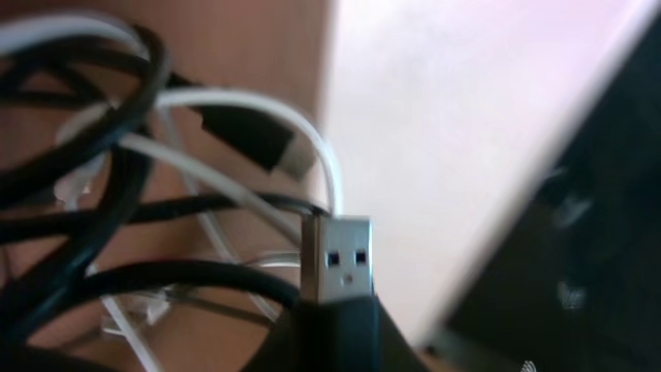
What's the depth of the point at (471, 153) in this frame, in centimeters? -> 53.4 cm
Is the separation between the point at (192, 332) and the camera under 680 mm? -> yes
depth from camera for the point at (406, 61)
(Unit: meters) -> 0.494 m
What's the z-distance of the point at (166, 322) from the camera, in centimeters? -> 42.6 cm
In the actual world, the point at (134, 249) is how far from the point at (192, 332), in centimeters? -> 24.6 cm
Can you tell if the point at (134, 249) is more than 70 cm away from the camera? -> no
